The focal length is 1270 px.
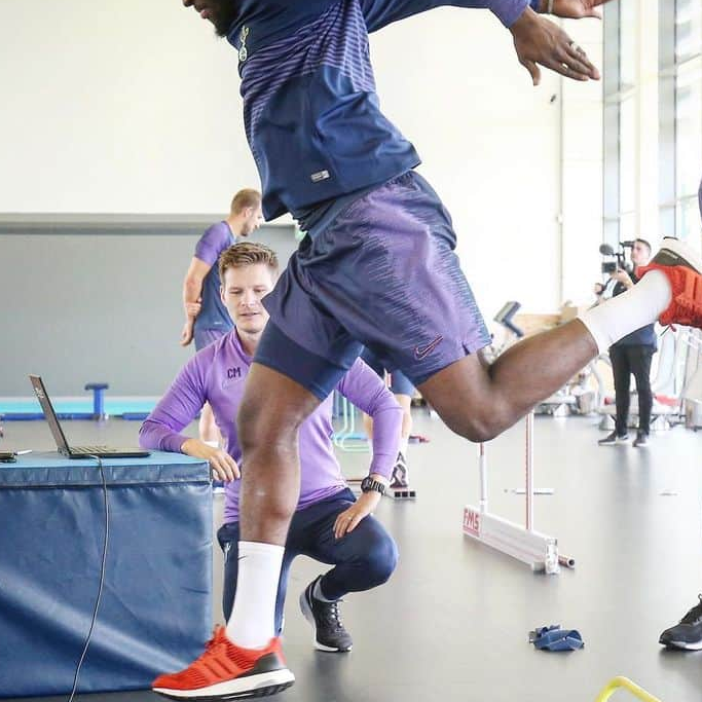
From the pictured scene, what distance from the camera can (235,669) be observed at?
2.14 meters

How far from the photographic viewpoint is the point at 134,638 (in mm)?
2867

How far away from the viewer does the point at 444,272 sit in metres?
2.16

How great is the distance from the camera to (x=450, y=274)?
7.12 feet

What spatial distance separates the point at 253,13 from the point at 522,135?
1423 cm

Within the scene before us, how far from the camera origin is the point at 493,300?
627 inches

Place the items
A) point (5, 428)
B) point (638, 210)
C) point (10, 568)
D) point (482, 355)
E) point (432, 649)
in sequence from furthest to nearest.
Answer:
1. point (638, 210)
2. point (5, 428)
3. point (432, 649)
4. point (10, 568)
5. point (482, 355)

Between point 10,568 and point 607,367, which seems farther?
point 607,367

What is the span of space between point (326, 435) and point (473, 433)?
1.33 metres

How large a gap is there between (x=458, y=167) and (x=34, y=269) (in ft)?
17.9

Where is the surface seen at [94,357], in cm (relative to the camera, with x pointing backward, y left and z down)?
(-1606, 323, 8)

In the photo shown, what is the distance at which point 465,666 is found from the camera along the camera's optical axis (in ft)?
10.2

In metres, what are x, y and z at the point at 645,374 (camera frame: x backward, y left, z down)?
(-9.46, -2.21, 0.18)

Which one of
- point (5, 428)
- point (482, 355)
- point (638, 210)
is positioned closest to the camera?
point (482, 355)

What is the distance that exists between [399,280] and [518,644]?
1.56 metres

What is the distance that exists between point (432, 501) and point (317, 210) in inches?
172

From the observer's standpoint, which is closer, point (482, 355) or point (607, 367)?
point (482, 355)

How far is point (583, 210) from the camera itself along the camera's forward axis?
15.9 m

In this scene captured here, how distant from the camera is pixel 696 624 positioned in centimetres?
327

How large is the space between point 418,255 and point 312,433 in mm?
1321

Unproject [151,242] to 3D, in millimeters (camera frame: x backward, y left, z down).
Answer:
(-15960, 2493, -1362)

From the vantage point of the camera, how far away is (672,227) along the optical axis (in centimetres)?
1317
